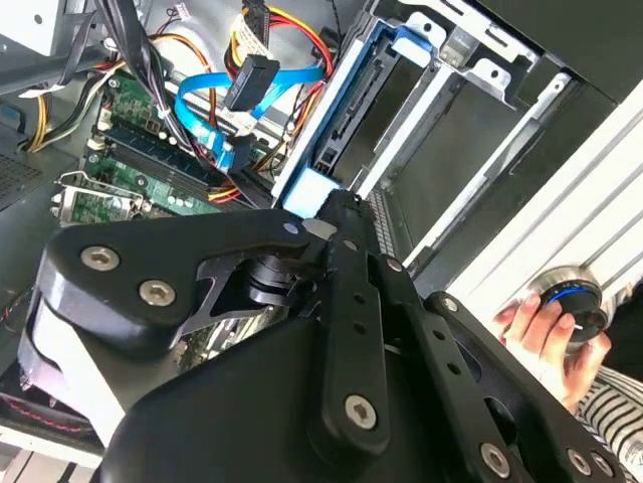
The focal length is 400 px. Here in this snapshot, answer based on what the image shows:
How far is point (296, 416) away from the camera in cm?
6.5

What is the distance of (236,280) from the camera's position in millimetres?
108

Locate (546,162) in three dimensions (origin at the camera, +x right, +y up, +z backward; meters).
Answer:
(0.100, 0.034, -0.175)

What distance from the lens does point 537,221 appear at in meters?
0.389

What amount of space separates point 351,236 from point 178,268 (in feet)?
0.194

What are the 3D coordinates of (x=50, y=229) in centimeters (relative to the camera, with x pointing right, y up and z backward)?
(-25.0, 0.9, -36.7)

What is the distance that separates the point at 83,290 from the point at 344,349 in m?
0.045

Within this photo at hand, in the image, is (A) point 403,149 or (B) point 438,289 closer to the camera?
(B) point 438,289

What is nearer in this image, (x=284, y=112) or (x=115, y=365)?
(x=115, y=365)

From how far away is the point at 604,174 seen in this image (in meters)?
0.362

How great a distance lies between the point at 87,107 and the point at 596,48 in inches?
13.50

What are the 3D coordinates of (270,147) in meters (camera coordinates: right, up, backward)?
(-0.043, 0.081, -0.350)

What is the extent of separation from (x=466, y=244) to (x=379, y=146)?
0.065m

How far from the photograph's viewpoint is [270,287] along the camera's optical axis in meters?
0.110

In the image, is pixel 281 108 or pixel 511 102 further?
pixel 281 108

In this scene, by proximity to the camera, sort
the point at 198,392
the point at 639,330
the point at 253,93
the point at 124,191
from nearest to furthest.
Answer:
1. the point at 198,392
2. the point at 253,93
3. the point at 124,191
4. the point at 639,330

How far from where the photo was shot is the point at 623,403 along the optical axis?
0.640 metres

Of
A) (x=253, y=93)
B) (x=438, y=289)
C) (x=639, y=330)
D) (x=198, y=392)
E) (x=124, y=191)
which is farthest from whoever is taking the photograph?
(x=639, y=330)

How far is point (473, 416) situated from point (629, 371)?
798 millimetres

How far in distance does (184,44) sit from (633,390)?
2.653ft

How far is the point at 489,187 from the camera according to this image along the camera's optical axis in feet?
0.609

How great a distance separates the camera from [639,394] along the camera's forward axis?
0.638m

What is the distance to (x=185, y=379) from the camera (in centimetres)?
6.2
